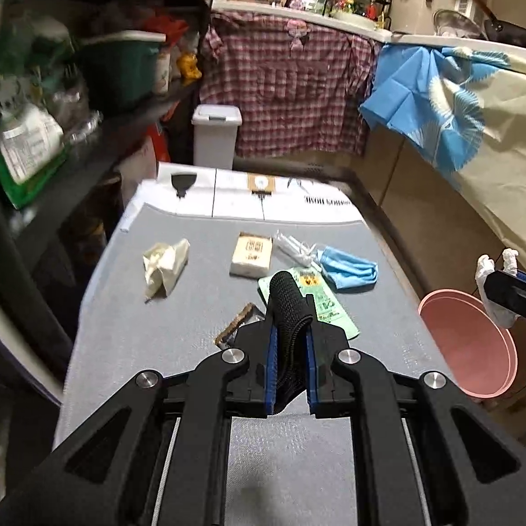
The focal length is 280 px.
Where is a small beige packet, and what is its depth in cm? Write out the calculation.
Pixel: (251, 254)
Endpoints: (233, 254), (270, 259)
Span in the image = √((270 − 233)² + (259 − 254)²) = 37 px
Actual span ≈ 5.3 cm
Depth = focal length × actual span / span in the image = 280 × 5.3 / 37 = 40.1 cm
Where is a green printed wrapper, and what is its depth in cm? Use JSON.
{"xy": [327, 304], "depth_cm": 37.0}
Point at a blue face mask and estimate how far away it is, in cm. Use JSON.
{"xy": [348, 272], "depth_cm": 40.4}
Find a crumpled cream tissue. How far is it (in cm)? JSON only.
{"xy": [165, 266], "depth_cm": 31.9}
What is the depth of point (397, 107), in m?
0.873
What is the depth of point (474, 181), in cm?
55.5
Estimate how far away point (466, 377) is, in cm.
46.8
